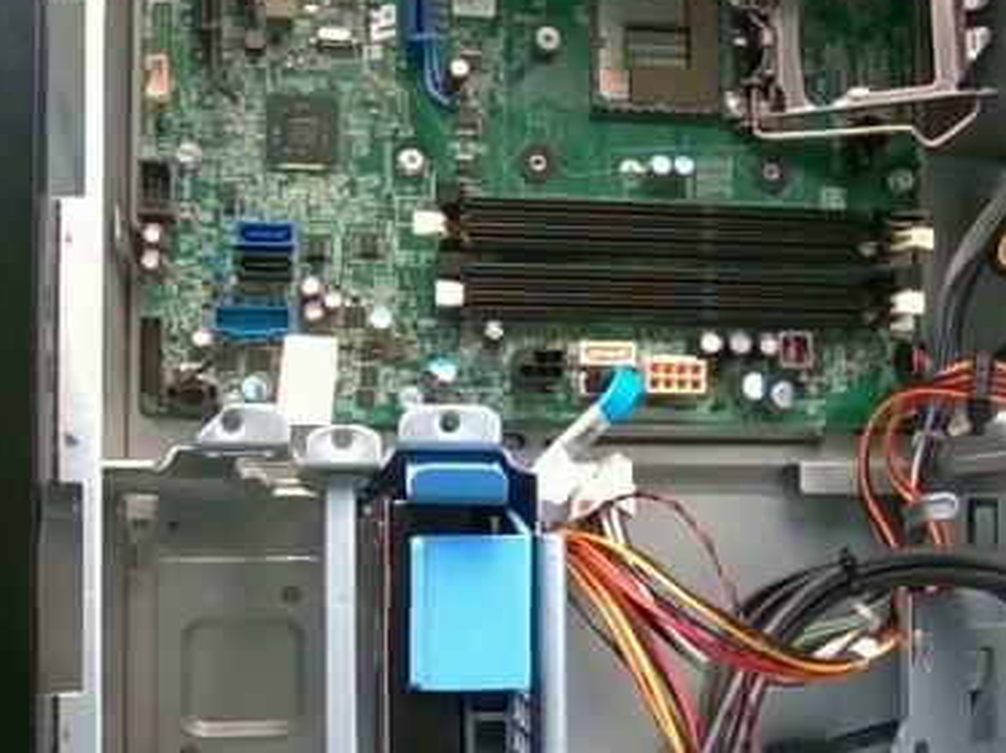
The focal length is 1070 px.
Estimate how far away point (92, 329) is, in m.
0.163
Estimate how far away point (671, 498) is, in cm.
34.0
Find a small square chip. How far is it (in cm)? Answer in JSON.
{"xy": [302, 141], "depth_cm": 31.8}
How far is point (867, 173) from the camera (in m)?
0.339
